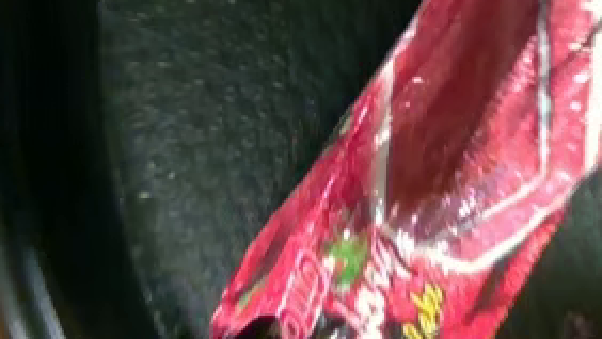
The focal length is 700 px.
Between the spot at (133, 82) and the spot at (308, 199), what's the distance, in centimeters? 4.2 centimeters
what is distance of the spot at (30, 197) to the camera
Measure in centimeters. 13.0 centimeters
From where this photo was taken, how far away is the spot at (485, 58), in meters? 0.094 meters
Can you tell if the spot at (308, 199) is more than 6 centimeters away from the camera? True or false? true
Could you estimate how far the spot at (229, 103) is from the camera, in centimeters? 13.6 centimeters
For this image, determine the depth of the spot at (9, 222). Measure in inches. 5.1 inches
